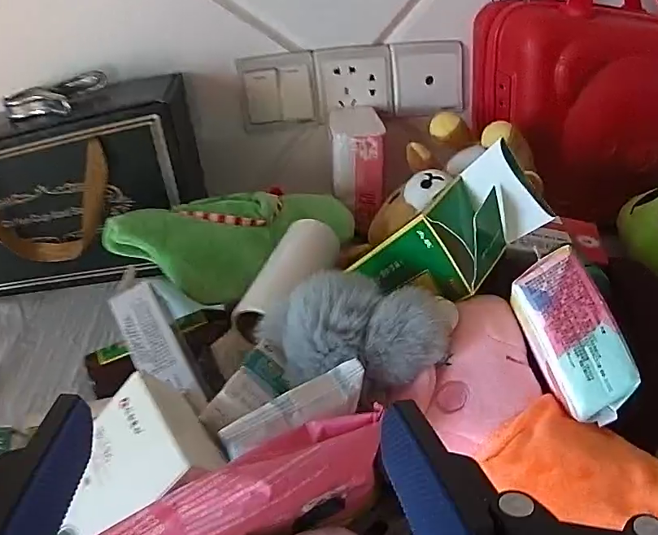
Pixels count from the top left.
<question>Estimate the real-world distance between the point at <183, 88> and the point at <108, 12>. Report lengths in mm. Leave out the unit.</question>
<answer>117</answer>
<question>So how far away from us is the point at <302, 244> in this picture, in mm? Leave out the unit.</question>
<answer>364</answer>
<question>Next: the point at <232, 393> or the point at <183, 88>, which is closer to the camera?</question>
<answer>point at <232, 393></answer>
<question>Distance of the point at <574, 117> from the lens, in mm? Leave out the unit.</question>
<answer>410</answer>
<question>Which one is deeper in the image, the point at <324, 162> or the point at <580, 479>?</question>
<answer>point at <324, 162></answer>
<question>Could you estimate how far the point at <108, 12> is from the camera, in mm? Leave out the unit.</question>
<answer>431</answer>
